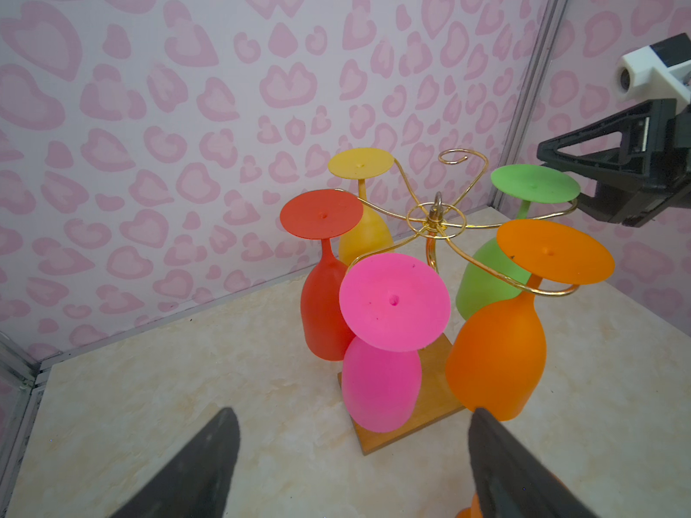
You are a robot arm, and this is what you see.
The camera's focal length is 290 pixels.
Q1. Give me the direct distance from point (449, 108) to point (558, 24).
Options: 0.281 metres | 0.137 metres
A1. 0.281 metres

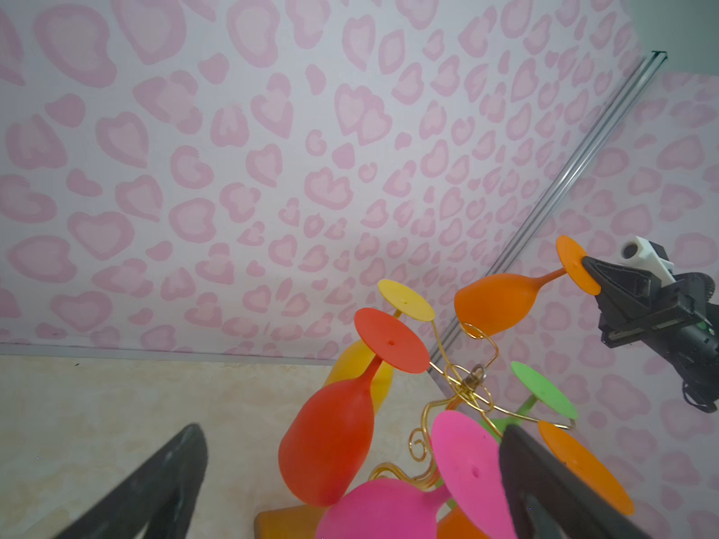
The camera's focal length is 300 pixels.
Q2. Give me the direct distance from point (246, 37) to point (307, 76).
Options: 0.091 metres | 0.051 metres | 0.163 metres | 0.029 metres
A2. 0.091 metres

